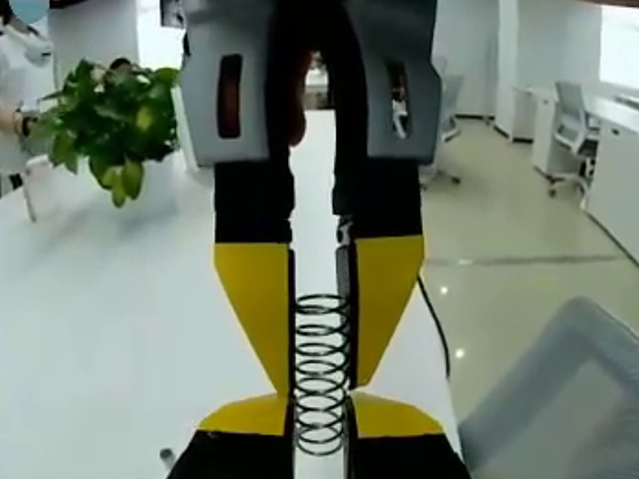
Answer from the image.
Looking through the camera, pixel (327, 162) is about 1.031 metres away.
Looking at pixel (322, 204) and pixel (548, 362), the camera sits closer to pixel (548, 362).
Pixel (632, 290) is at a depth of 1.576 metres.
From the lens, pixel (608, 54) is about 3.496 metres away.
